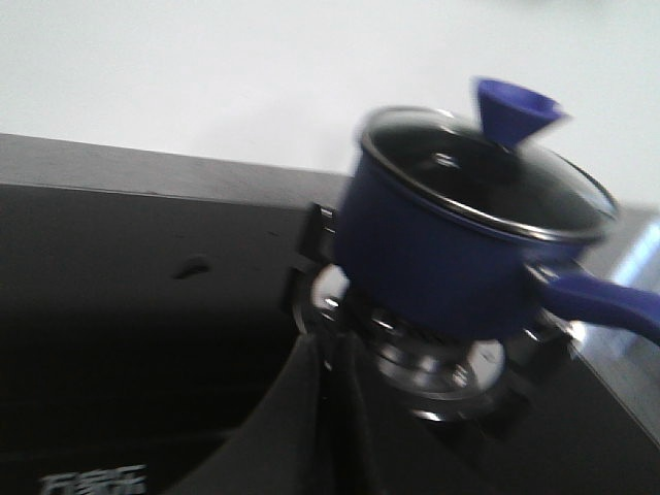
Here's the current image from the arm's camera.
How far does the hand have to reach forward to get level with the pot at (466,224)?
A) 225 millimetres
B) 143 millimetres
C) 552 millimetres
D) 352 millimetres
B
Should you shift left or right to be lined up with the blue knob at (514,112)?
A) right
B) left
A
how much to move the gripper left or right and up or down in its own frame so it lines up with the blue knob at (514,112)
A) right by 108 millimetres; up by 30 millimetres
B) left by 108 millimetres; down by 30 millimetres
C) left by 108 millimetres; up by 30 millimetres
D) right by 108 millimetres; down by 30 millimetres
A
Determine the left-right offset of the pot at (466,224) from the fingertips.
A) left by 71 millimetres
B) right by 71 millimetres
B
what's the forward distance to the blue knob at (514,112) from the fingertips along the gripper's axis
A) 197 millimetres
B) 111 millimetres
A
